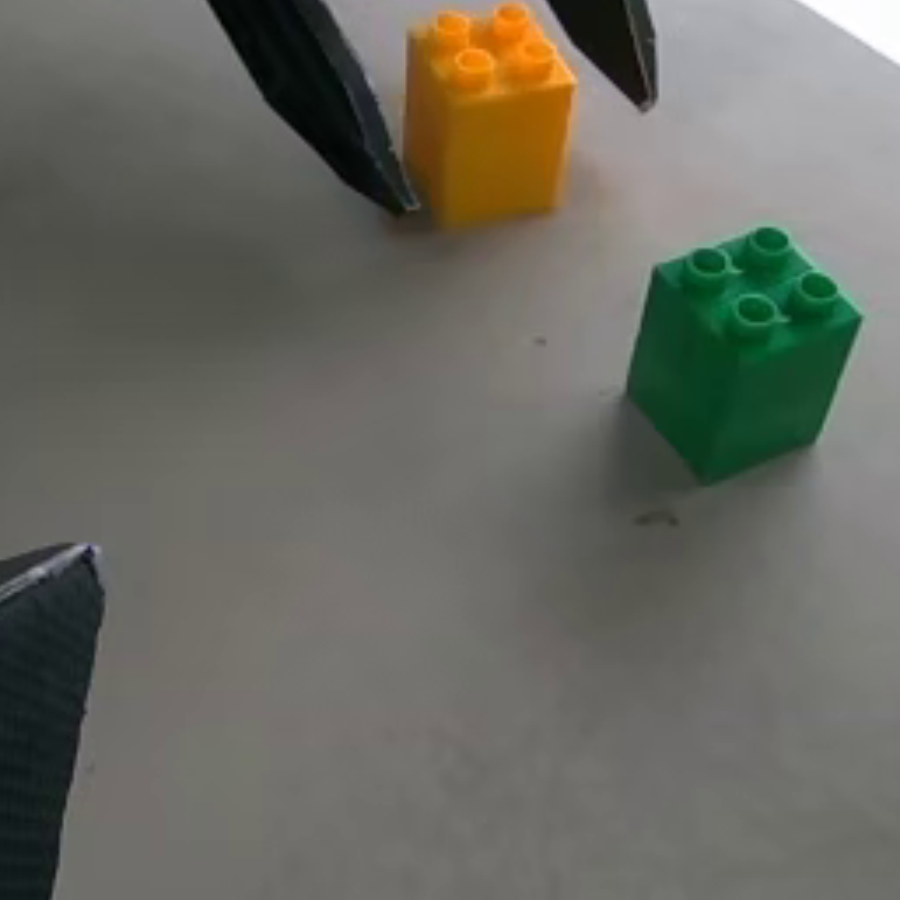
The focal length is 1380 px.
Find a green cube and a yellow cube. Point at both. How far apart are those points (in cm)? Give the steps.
Green cube: pixel (747, 327), depth ≈ 25.4 cm
Yellow cube: pixel (492, 82), depth ≈ 29.9 cm
Gap across the image ≈ 7.4 cm
Depth gap = 29.9 - 25.4 = 4.5 cm
Distance = √(gap across the image² + depth gap²) = √(7.4² + 4.5²) = 8.7 cm
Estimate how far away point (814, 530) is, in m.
0.272
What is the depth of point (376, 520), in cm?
26.6
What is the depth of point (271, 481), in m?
0.270
